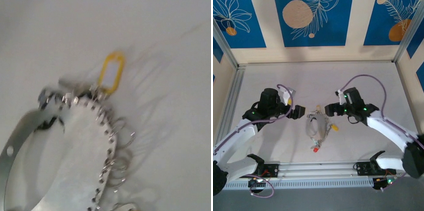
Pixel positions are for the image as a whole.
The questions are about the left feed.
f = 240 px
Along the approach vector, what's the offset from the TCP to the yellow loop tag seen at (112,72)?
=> 18 cm
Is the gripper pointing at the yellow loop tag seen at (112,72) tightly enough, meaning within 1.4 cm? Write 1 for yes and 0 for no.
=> 0
